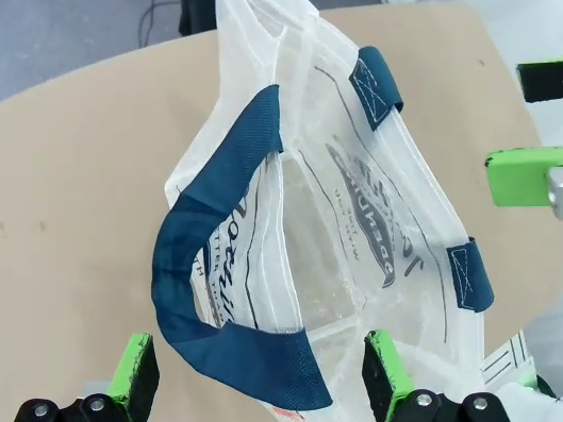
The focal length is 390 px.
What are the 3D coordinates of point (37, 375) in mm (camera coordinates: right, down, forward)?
(-277, 187, 350)

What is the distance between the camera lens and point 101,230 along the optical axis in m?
0.411

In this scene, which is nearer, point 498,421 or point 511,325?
point 498,421

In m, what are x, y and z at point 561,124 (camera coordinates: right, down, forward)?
(0.800, -0.252, 0.880)

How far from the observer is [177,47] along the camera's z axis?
0.486 m

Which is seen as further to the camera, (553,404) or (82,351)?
(553,404)

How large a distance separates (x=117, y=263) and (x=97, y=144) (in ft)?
0.489

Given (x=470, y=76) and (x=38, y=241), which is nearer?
(x=38, y=241)

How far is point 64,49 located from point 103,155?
1.232 meters

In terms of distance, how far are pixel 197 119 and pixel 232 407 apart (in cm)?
35.4

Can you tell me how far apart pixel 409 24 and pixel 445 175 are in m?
0.277

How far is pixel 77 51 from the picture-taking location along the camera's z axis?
4.283ft

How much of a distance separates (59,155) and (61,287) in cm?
16.0

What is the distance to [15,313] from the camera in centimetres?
35.9

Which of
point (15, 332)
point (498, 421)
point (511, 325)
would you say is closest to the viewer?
point (498, 421)

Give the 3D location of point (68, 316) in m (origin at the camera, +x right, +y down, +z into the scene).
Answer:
(-0.239, 0.118, 0.378)

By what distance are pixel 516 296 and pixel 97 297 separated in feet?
2.032

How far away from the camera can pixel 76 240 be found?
40.0 cm

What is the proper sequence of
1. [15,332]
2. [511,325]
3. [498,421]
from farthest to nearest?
[511,325] → [15,332] → [498,421]

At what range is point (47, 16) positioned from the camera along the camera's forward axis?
1.292 metres

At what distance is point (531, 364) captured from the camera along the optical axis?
0.757m

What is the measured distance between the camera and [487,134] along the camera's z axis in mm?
597

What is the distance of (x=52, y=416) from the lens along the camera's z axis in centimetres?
8.0
